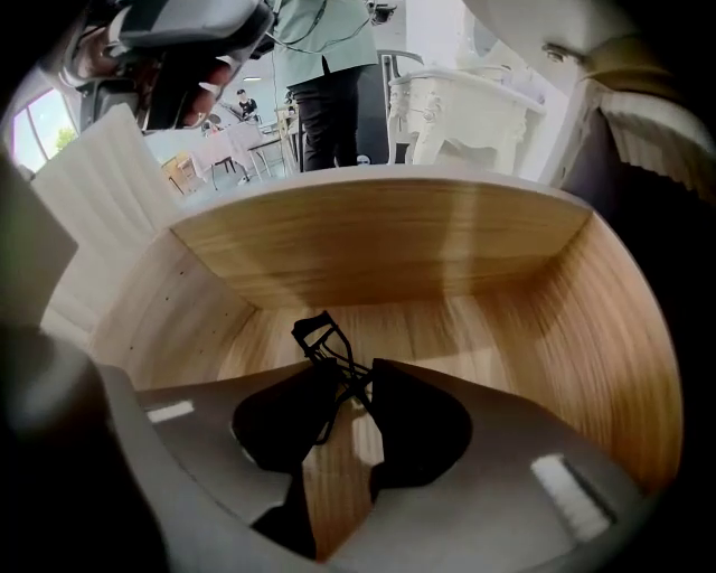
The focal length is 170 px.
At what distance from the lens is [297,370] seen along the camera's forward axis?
81 millimetres

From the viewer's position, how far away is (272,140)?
1069 millimetres

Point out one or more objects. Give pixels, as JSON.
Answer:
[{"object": "black eyelash curler", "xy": [319, 335]}]

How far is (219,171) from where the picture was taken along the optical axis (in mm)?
1841

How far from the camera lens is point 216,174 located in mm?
1802

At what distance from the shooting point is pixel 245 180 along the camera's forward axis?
1.53 meters

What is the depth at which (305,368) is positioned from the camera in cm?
8.6
